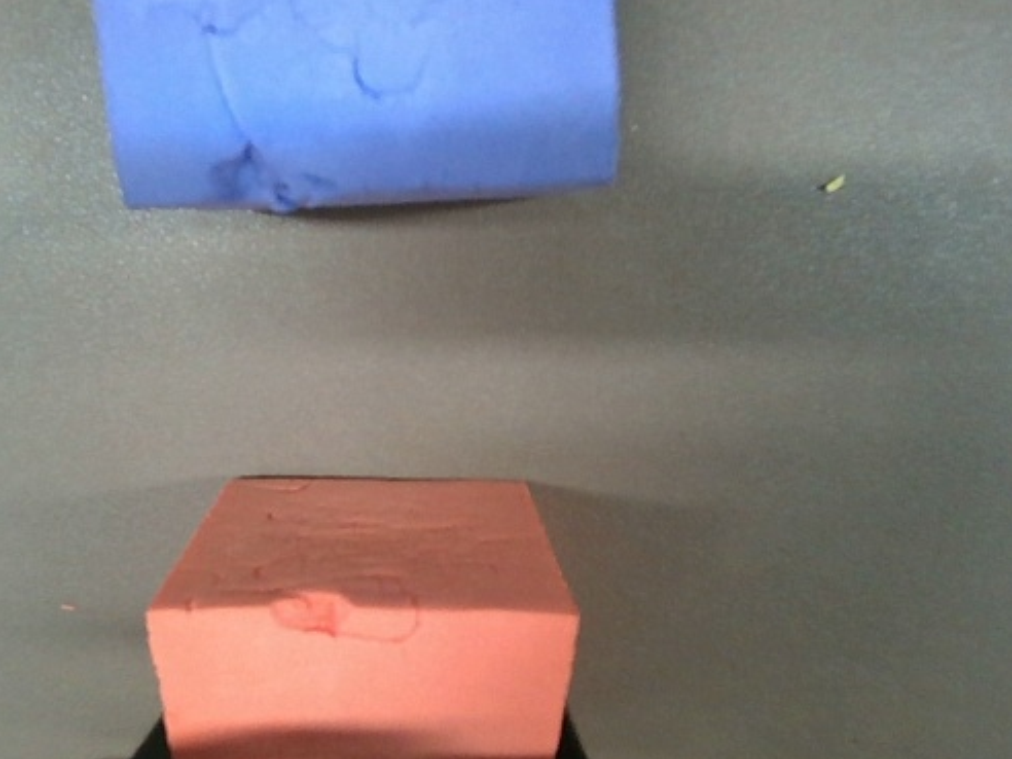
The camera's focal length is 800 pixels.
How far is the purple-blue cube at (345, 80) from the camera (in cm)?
9.2
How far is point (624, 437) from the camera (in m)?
0.165
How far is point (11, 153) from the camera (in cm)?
15.4
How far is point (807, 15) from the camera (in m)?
0.141
